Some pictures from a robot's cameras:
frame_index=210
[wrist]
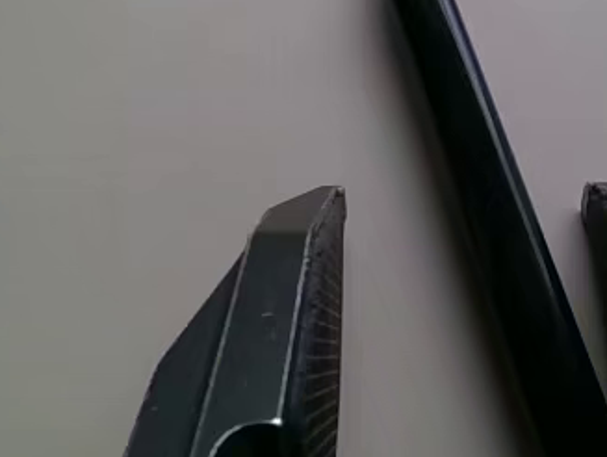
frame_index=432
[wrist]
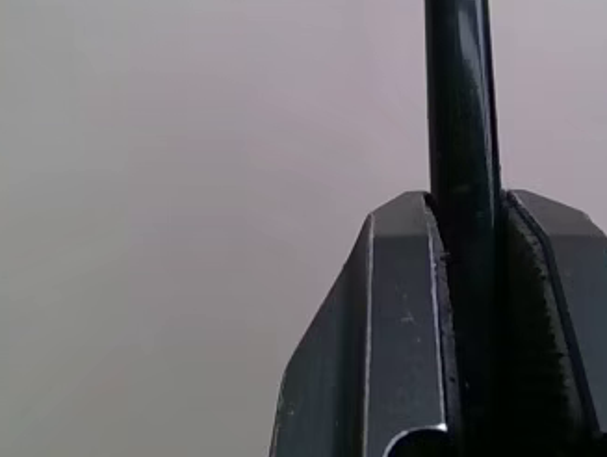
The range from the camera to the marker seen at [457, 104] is 9 centimeters.
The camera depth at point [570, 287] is 7 centimeters.
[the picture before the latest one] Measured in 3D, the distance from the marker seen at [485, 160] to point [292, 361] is 4 centimeters.
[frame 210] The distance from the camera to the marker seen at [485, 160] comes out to 10 centimeters.
